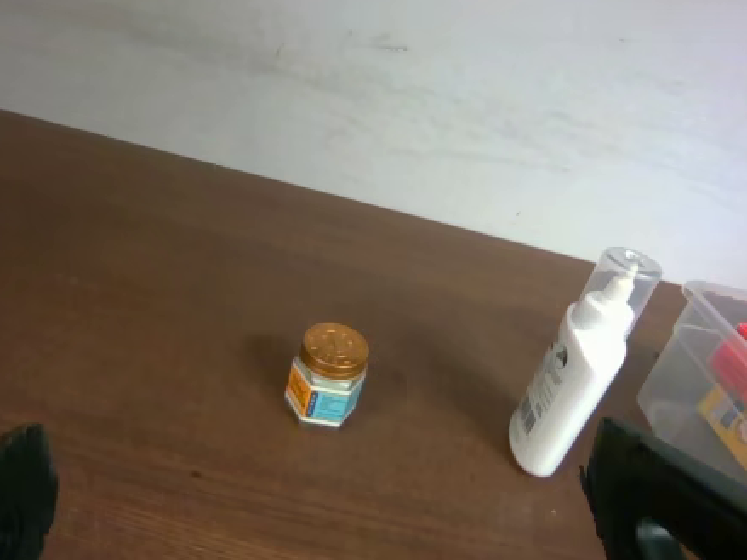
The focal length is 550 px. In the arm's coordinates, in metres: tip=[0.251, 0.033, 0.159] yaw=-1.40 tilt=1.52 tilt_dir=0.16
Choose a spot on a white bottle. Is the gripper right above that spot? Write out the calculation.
White bottle: at (584, 358)
Going straight down, the gripper lands: below the picture
Error right in the picture ≈ 0.151 m
Error up in the picture ≈ 0.153 m
Picture right, in the arm's axes = (cos(yaw), sin(yaw)) = (cos(-1.40), sin(-1.40)) = (0.170, -0.985)
Picture up, in the arm's axes = (-sin(yaw), cos(yaw)) = (0.985, 0.170)
Move = error right × picture right + error up × picture up = 0.151 × (0.170, -0.985) + 0.153 × (0.985, 0.170) = (0.176, -0.123) m
New position = tip + move = (0.251, 0.033) + (0.176, -0.123) = (0.427, -0.090) m
Length of the move = √(0.176² + (-0.123)²) = 0.215 m
Lined up (within 0.02 m)? 0.215 ≥ 0.02, so no
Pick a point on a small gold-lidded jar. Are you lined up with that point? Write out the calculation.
Small gold-lidded jar: at (327, 375)
Going straight down, the gripper lands: below the picture
Error right in the picture ≈ 0.028 m
Error up in the picture ≈ 0.165 m
Picture right, in the arm's axes = (cos(yaw), sin(yaw)) = (cos(-1.40), sin(-1.40)) = (0.170, -0.985)
Picture up, in the arm's axes = (-sin(yaw), cos(yaw)) = (0.985, 0.170)
Move = error right × picture right + error up × picture up = 0.028 × (0.170, -0.985) + 0.165 × (0.985, 0.170) = (0.167, 0.000) m
New position = tip + move = (0.251, 0.033) + (0.167, 0.000) = (0.418, 0.033) m
Length of the move = √(0.167² + 0.000²) = 0.167 m
Lined up (within 0.02 m)? 0.167 ≥ 0.02, so no
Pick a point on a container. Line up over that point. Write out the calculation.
Container: at (724, 409)
Going straight down, the gripper lands: below the picture
Error right in the picture ≈ 0.270 m
Error up in the picture ≈ 0.177 m
Picture right, in the arm's axes = (cos(yaw), sin(yaw)) = (cos(-1.40), sin(-1.40)) = (0.170, -0.985)
Picture up, in the arm's axes = (-sin(yaw), cos(yaw)) = (0.985, 0.170)
Move = error right × picture right + error up × picture up = 0.270 × (0.170, -0.985) + 0.177 × (0.985, 0.170) = (0.220, -0.236) m
New position = tip + move = (0.251, 0.033) + (0.220, -0.236) = (0.471, -0.203) m
Length of the move = √(0.220² + (-0.236)²) = 0.323 m
Lined up to begin with (within 0.02 m)? 0.323 ≥ 0.02, so no
